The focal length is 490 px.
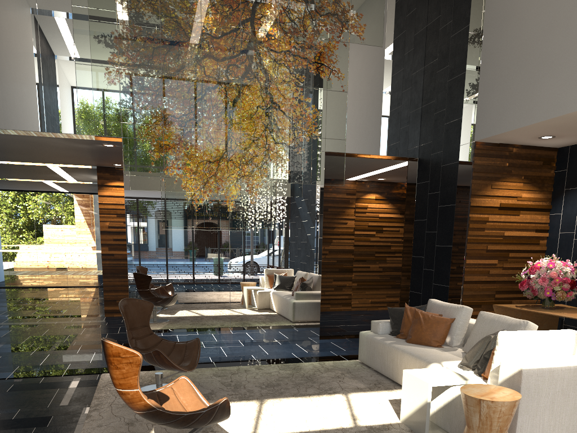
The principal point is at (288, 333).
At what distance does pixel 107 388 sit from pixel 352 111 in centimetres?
516

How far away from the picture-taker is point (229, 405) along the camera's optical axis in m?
3.15

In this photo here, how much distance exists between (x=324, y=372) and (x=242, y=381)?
1.02m

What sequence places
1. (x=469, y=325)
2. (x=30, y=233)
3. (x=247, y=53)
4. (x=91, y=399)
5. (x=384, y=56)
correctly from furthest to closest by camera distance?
(x=30, y=233)
(x=384, y=56)
(x=247, y=53)
(x=469, y=325)
(x=91, y=399)

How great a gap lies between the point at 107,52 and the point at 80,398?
12.3 ft

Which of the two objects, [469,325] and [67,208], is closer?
[469,325]

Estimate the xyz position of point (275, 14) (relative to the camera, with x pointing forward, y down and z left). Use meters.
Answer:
(5.69, -3.73, 0.16)

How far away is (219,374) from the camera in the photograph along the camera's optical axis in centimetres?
555

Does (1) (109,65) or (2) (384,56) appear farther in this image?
(2) (384,56)

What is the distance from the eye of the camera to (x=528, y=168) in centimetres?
648

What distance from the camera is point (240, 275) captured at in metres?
7.08

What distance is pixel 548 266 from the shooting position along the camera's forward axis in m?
5.77

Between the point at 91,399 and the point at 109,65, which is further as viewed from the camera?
the point at 109,65

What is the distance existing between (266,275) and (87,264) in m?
9.77

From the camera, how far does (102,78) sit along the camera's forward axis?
5339 millimetres

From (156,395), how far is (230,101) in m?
3.95

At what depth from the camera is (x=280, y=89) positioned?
5867 millimetres

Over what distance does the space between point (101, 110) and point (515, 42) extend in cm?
470

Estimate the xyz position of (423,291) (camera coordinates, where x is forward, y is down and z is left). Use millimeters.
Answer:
(7491, -640, -2081)

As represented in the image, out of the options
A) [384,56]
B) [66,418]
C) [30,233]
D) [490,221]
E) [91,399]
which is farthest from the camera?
[30,233]

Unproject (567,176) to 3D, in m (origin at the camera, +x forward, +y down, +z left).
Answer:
(6.40, -2.07, -3.67)

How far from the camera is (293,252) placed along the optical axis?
723 cm

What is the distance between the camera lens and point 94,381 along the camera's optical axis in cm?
520
